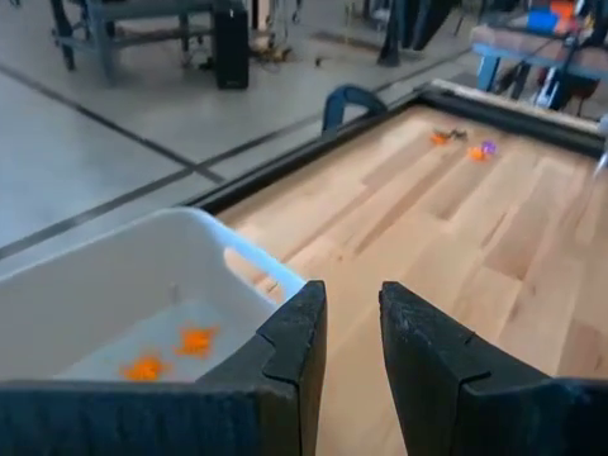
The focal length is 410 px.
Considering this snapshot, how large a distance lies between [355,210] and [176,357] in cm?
24.2

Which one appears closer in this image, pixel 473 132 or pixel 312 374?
pixel 312 374

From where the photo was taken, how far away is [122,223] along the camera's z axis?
1.861m

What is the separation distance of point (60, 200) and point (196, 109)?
1344 mm

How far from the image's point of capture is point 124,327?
0.938ft

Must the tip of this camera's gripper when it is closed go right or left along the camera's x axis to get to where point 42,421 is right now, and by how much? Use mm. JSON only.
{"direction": "left", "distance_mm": 37}

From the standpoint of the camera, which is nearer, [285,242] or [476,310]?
[476,310]

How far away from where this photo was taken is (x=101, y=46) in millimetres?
3177

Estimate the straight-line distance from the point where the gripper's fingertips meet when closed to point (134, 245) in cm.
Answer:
19.6

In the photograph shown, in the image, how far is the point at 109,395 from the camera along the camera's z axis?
0.117 feet

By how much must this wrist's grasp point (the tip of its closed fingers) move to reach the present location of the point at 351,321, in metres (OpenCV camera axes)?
(0.023, 0.052, 0.208)

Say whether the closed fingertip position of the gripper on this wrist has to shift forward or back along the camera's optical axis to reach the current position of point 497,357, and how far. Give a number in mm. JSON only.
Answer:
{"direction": "back", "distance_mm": 44}

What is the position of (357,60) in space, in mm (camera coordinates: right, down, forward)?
(594, -1842, 4487)

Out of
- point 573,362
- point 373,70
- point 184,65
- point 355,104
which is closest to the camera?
point 573,362

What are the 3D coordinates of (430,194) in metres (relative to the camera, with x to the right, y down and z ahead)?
(0.150, -0.040, 0.484)

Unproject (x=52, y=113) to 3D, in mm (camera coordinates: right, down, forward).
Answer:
(-1671, -763, 2776)

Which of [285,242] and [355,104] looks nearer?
[285,242]

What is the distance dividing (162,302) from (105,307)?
0.042 meters

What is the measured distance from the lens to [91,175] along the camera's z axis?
7.180 feet

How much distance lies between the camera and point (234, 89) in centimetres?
345.7

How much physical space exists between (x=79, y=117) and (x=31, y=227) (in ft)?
4.155

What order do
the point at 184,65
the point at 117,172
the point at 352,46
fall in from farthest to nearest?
the point at 352,46 → the point at 184,65 → the point at 117,172

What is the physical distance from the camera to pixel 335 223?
42.2 cm

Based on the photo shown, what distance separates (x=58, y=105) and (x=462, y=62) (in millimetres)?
4056

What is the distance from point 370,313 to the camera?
32.4cm

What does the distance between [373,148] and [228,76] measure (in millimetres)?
3193

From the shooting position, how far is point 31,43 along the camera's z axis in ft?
12.939
